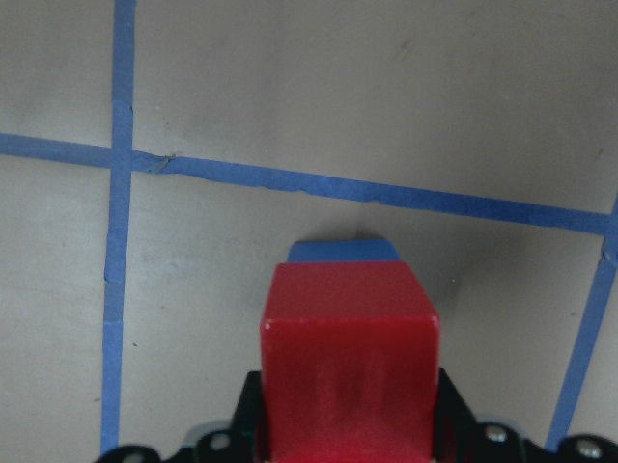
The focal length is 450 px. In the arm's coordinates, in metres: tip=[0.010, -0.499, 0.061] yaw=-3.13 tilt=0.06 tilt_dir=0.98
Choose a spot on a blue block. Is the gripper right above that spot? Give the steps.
Blue block: pixel (343, 251)
Going straight down, the gripper lands at: (344, 394)
Offset right in the picture ≈ 0.001 m
Offset up in the picture ≈ 0.043 m
Picture right, in the arm's axes = (cos(yaw), sin(yaw)) = (cos(-3.13), sin(-3.13)) = (-1.000, -0.012)
Picture up, in the arm's axes = (-sin(yaw), cos(yaw)) = (0.012, -1.000)
Move = offset right · picture right + offset up · picture up = 0.001 · (-1.000, -0.012) + 0.043 · (0.012, -1.000) = (0.000, -0.043) m
Goal = tip + move = (0.010, -0.499) + (0.000, -0.043) = (0.010, -0.542) m
Distance to move = √(0.000² + (-0.043)²) = 0.043 m
Lined up (within 0.02 m)? 0.043 ≥ 0.02, so no
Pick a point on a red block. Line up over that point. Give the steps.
Red block: pixel (348, 357)
Going straight down, the gripper lands at: (344, 394)
Offset right in the picture ≈ 0.000 m
Offset up in the picture ≈ 0.028 m
Picture right, in the arm's axes = (cos(yaw), sin(yaw)) = (cos(-3.13), sin(-3.13)) = (-1.000, -0.012)
Picture up, in the arm's axes = (-sin(yaw), cos(yaw)) = (0.012, -1.000)
Move = offset right · picture right + offset up · picture up = 0.000 · (-1.000, -0.012) + 0.028 · (0.012, -1.000) = (0.000, -0.028) m
Goal = tip + move = (0.010, -0.499) + (0.000, -0.028) = (0.010, -0.527) m
Distance to move = √(0.000² + (-0.028)²) = 0.028 m
Already lined up (within 0.02 m)? 0.028 ≥ 0.02, so no
